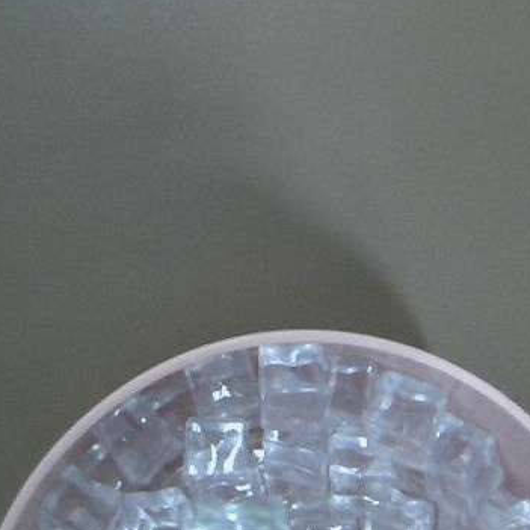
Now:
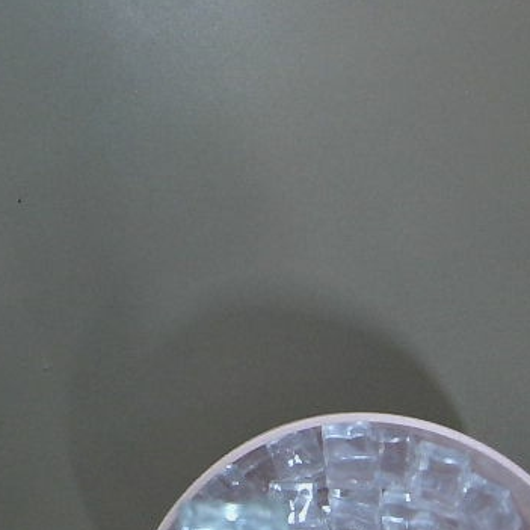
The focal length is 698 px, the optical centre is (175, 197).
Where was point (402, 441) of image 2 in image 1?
[361, 372]
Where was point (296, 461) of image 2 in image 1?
[224, 393]
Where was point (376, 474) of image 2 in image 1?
[326, 413]
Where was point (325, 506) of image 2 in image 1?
[257, 450]
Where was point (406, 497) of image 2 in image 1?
[362, 442]
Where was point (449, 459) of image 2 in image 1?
[420, 396]
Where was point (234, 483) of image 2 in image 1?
[141, 421]
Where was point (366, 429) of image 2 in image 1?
[316, 354]
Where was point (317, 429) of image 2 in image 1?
[253, 352]
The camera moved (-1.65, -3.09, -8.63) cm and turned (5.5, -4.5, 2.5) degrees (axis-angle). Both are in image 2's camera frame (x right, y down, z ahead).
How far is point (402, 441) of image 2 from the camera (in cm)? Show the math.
Same point in image 1: (361, 372)
Lens distortion: small
With the camera's turn undone = (361, 372) rotated by (-5.5, 4.5, -2.5) degrees = (437, 441)
Disparity in x = 437 - 402 = 35 px
Pixels from centre = 437 - 175 = 262 px
Depth = (focal length · move right - pixels from centre · move ahead) / disparity = (698 · (-1.65) - 262 · (-8.63)) / 35 = (-1151.7 - (-2261.06)) / 35 = 1109.36 / 35 = 31.7 cm
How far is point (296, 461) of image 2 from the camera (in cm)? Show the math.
Same point in image 1: (224, 393)
Lens distortion: small
With the camera's turn undone = (224, 393) rotated by (-5.5, 4.5, -2.5) degrees = (292, 466)
Disparity in y = 466 - 461 = 5 px, too small to triangulate
Depth ≈ 31.4 cm
